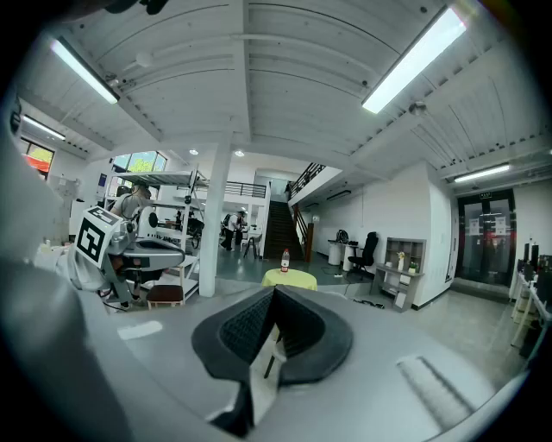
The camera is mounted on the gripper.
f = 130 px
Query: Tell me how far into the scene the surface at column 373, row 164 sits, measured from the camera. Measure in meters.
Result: 2.345 meters
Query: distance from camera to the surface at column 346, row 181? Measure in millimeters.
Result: 3561 millimeters
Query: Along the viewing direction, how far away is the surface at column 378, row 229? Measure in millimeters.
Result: 2794 millimeters
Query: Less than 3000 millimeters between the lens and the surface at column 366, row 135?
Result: Yes
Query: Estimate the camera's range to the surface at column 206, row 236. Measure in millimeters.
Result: 1880 millimeters
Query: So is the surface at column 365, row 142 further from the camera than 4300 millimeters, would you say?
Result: No
